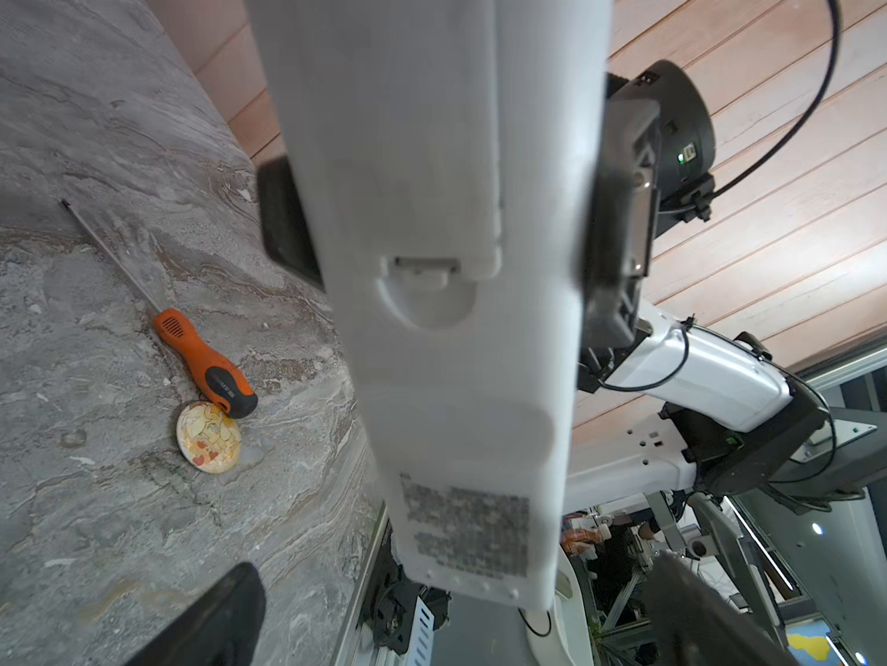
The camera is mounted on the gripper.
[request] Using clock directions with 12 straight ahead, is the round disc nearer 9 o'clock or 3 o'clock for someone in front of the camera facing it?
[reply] 3 o'clock
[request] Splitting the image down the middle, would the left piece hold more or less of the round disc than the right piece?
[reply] more
